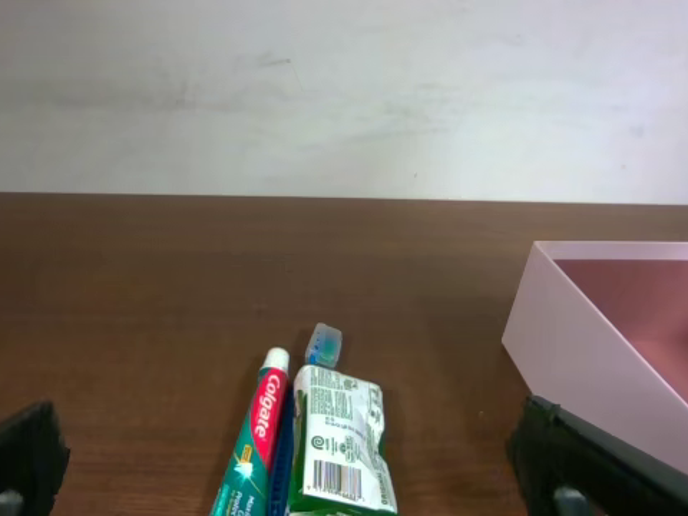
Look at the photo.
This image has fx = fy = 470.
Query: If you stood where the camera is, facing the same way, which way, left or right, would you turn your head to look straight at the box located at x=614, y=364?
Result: right
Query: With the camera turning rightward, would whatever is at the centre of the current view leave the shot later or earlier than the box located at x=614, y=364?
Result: earlier
